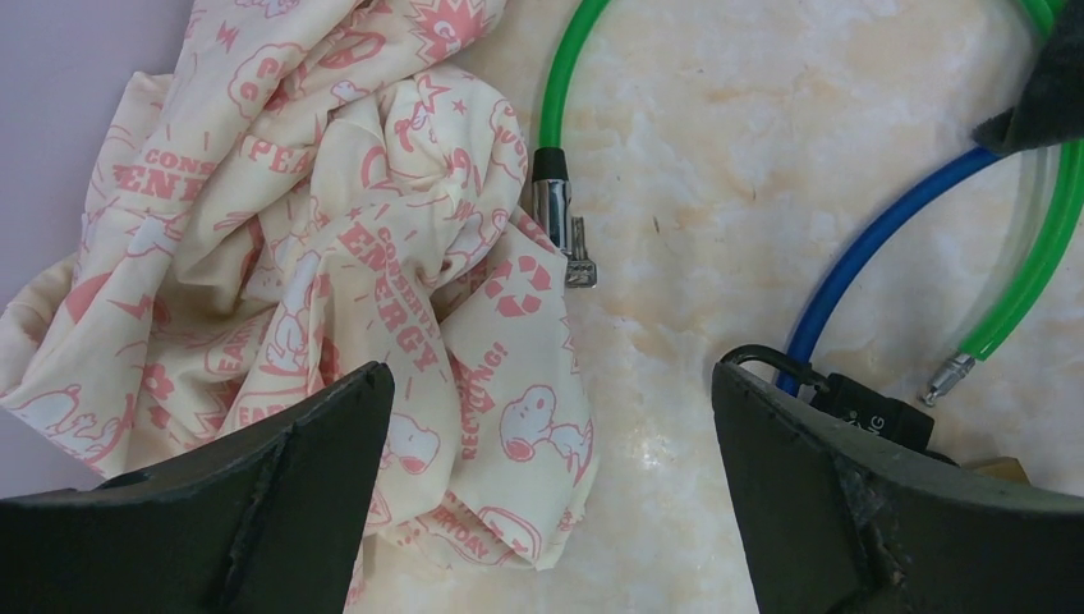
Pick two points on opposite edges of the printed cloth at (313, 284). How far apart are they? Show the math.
Actual size: about 22.3 cm
Opposite edges: (30, 284), (563, 284)
Apparent size = 563 - 30 = 533 px
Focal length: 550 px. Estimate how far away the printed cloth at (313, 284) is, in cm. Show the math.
Distance = focal length * actual size / apparent size = 550 * 22.3 / 533 = 23.0 cm
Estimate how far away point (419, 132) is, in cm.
24.1
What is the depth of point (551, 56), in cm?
32.1
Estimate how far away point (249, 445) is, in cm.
8.8
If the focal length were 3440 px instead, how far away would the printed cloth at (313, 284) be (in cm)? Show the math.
Distance = focal length * actual size / apparent size = 3440 * 22.3 / 533 = 143.9 cm
